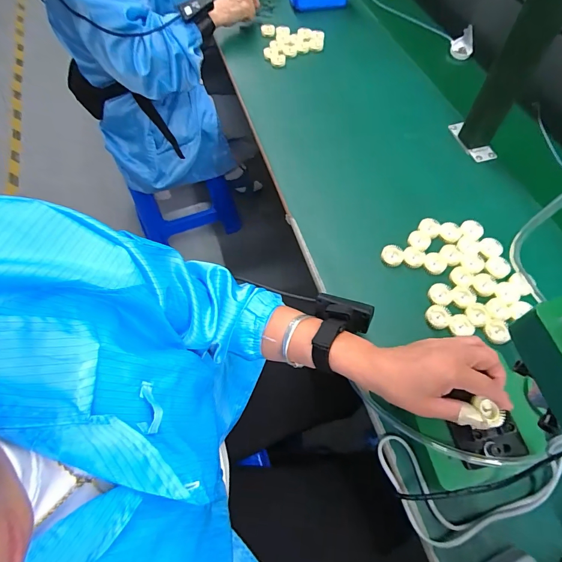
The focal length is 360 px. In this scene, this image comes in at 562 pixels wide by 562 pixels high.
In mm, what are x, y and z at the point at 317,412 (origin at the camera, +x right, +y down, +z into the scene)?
(69, 247, 671)

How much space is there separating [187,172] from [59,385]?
980 mm

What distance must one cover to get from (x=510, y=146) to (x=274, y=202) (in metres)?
0.898

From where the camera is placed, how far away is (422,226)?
1.806ft

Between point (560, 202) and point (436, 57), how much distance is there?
2.441ft

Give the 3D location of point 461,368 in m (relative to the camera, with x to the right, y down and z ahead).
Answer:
(0.173, 0.084, 0.343)

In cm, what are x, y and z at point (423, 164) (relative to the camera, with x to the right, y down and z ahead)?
(26.3, -21.4, 66.1)

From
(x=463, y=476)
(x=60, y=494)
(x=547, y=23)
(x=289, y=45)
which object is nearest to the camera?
(x=60, y=494)

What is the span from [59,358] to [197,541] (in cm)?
22.2

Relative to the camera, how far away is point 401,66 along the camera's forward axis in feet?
2.342

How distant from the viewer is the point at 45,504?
0.658ft

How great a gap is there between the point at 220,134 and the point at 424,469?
956 millimetres

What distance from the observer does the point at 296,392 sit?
657 mm

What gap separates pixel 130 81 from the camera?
2.550ft

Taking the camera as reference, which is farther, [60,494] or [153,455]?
[153,455]

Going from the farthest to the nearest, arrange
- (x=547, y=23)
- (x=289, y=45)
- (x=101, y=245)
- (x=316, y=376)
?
(x=289, y=45)
(x=316, y=376)
(x=547, y=23)
(x=101, y=245)

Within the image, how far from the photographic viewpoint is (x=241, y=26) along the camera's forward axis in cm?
81.8

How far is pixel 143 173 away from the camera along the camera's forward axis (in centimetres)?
105.3

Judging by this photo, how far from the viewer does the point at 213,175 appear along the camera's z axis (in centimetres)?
115.8

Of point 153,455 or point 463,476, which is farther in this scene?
point 463,476

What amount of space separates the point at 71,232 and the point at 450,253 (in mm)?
483

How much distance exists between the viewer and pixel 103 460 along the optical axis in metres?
0.217
